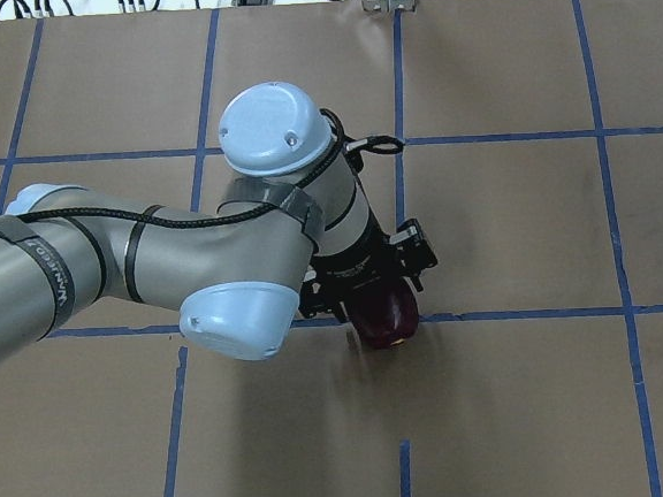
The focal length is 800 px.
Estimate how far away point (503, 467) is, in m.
0.810
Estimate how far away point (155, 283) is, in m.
0.571
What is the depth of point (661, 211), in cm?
92.2
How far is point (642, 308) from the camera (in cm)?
87.3
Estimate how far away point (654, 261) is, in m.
0.898
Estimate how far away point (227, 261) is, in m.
0.555
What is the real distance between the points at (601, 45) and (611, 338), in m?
0.412
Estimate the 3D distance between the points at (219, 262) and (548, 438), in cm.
41.9
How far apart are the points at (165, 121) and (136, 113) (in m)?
0.046
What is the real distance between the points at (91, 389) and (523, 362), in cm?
46.6
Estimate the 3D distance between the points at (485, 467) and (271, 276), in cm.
35.5
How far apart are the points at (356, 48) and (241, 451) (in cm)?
54.8
